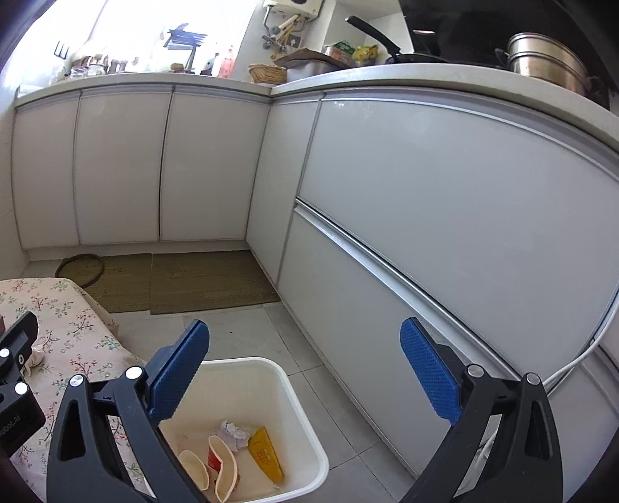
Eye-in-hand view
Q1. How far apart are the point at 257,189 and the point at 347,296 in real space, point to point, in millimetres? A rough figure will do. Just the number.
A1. 643

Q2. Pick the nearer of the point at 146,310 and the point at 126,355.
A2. point at 126,355

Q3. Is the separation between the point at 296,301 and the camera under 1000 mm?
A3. Yep

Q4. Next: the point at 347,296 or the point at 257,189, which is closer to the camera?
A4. point at 347,296

